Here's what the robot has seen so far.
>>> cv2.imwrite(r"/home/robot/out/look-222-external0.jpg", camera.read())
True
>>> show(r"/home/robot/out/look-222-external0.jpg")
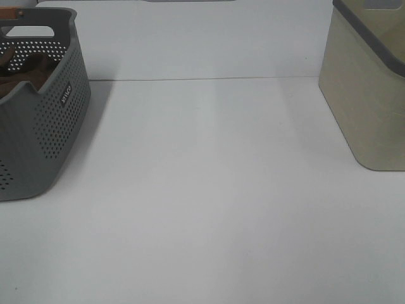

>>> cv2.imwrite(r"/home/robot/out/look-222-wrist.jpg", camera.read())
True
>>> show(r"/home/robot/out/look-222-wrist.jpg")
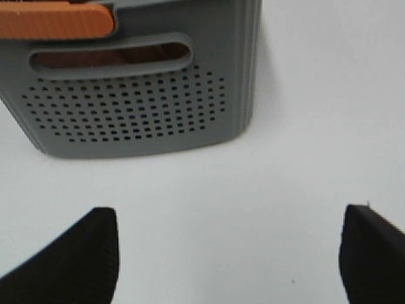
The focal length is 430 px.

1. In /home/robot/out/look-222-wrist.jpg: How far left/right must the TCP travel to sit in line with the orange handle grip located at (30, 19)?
12.6 centimeters left
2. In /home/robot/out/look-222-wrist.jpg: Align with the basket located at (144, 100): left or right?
Left
